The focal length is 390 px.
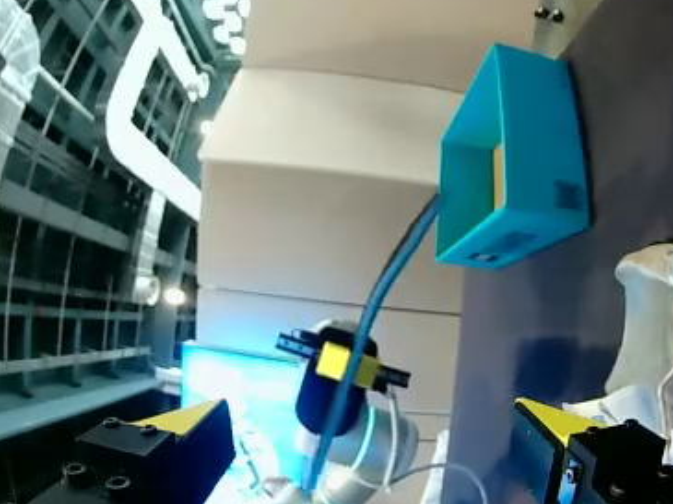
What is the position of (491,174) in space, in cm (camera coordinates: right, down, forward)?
(36.5, -18.8, 86.1)

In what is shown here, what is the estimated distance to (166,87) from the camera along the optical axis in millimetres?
6533

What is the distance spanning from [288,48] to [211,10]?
180.30 inches

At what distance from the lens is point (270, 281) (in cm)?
205.3

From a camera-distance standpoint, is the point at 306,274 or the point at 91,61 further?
the point at 91,61

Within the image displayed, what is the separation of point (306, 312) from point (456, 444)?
4.230 feet

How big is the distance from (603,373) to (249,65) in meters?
2.355

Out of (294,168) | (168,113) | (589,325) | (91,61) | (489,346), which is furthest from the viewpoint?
(168,113)

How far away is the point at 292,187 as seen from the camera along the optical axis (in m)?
1.881

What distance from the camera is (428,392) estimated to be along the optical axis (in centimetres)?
205.7

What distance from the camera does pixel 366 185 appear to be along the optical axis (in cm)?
185.6

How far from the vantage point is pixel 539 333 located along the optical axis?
576 millimetres

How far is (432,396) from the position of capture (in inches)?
80.96

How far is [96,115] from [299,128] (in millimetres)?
4759

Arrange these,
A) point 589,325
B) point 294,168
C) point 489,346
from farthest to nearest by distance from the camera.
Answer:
1. point 294,168
2. point 489,346
3. point 589,325

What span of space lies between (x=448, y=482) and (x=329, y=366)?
80.9 centimetres

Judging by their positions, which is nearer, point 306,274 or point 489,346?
point 489,346

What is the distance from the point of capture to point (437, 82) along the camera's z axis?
2153 millimetres

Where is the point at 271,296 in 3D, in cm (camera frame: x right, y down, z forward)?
(-35.2, 23.8, 208.3)

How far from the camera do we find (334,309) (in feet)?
6.805

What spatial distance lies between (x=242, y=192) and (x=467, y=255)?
56.10 inches

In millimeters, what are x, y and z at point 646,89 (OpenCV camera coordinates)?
(371, -205, 331)

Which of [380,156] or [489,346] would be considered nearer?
[489,346]
